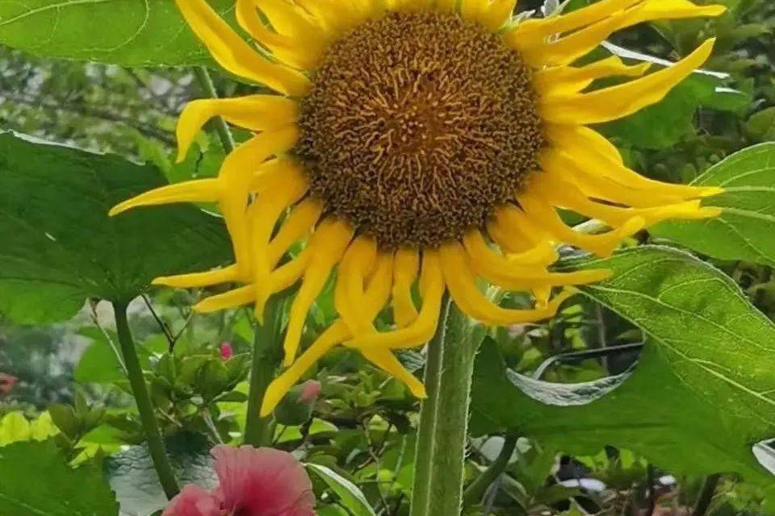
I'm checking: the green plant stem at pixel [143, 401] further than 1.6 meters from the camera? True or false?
False.

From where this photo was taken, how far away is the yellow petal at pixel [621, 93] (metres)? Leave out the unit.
0.698

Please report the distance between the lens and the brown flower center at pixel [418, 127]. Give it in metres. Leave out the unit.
0.728

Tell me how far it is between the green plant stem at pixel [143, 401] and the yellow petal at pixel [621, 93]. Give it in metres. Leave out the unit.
0.276

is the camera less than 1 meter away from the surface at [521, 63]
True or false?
True.

